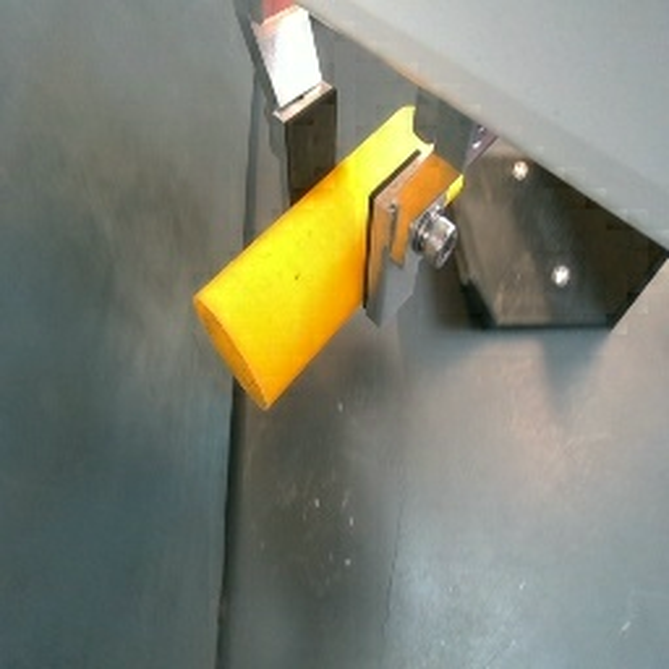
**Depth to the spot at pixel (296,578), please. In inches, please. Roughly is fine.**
7 inches

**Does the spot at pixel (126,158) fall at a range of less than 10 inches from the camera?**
yes

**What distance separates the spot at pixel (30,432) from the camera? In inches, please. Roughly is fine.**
5 inches

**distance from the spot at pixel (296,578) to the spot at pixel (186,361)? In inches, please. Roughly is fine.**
3 inches

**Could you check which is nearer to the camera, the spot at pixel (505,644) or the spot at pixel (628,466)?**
the spot at pixel (505,644)

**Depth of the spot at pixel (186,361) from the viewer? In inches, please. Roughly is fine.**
7 inches

